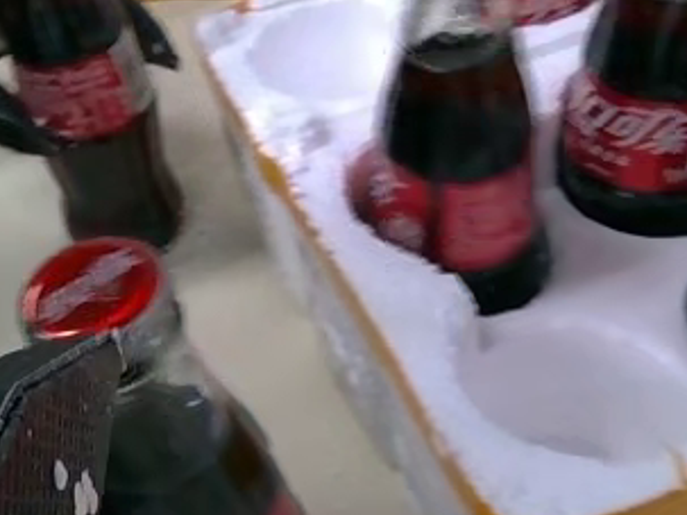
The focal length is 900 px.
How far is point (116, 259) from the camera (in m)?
0.171
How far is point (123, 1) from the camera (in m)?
0.376
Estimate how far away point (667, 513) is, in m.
0.215
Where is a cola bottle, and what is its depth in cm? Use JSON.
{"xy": [82, 87], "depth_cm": 33.7}
